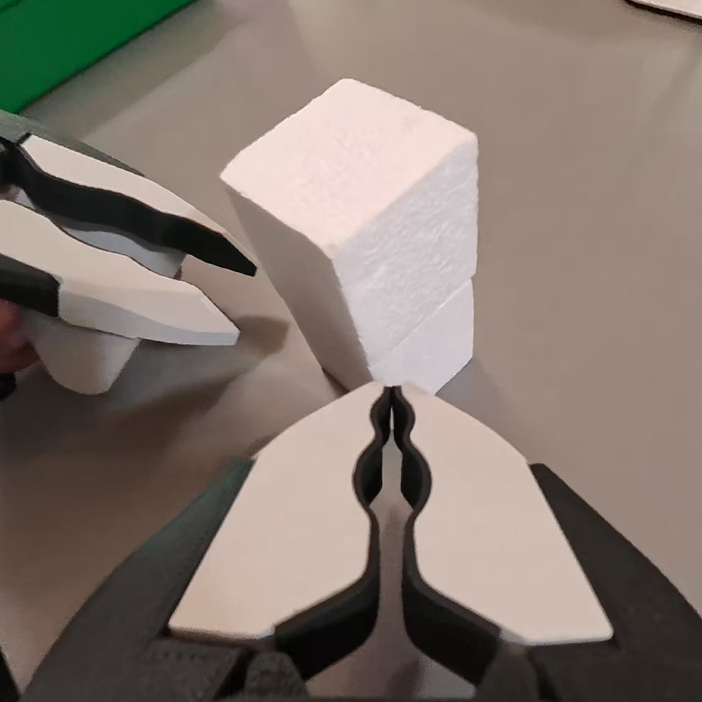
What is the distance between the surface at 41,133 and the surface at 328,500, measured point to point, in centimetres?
around 20.4 cm

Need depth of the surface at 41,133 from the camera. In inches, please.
around 8.3 in

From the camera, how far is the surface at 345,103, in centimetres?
around 13.8 cm

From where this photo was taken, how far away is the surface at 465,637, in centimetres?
around 6.2 cm

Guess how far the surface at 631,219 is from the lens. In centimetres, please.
around 22.0 cm

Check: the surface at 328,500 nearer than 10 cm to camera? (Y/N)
Y

